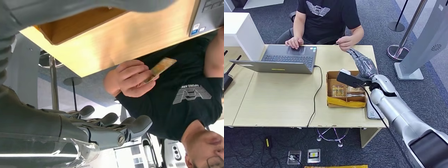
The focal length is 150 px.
Q: How far is pixel (35, 72) from me, looking through this camera? Use a full sentence.
A: The distance from the camera to pixel (35, 72) comes out to 133.2cm.
Q: Can you tell if pixel (103, 94) is closer to the camera than pixel (97, 19)? Reply YES or NO.
A: NO
Q: Quick one: pixel (221, 34) or pixel (199, 40), which is farther out from the camera? Use a full sentence.
A: In this photo, of pixel (199, 40) and pixel (221, 34), the more distant one is pixel (199, 40).
Q: So how far away from us is pixel (183, 72) in this picture? Use a full sentence.
A: Pixel (183, 72) sits 71.2cm from the camera.
Q: does the camera sit more than 74cm from pixel (165, 157)
Reply YES or NO.
A: YES
Q: Kindly provide the distance between pixel (103, 94) and pixel (199, 40). Use a full sentence.
A: Taking depth into account, pixel (103, 94) and pixel (199, 40) are 271.5cm apart.
Q: need distance pixel (97, 19) to pixel (35, 72)
Use a full sentence.
A: Pixel (97, 19) and pixel (35, 72) are 132.0cm apart.
